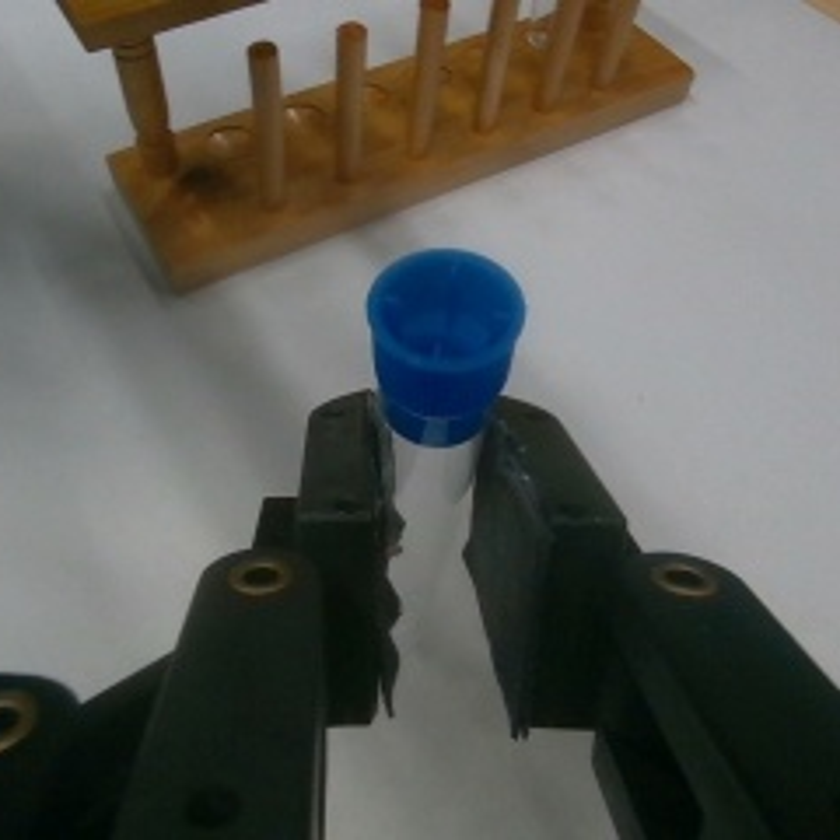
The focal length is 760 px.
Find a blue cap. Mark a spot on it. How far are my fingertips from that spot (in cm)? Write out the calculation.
Where the fingertips would meet: at (412, 463), depth ≈ 11.2 cm
Blue cap: at (442, 295), depth ≈ 6.9 cm
Ahead = object depth − fingertip depth = 6.9 − 11.2 = -4.3 cm
Right of the fingertips ≈ -0.1 cm
Down from the fingertips ≈ -1.8 cm
Straight-line distance = √(ahead² + right² + down²) = √((-4.3)² + (-0.1)² + (-1.8)²) = 4.7 cm
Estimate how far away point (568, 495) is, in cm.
7.8
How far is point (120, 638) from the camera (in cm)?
20.5
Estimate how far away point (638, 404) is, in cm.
24.7
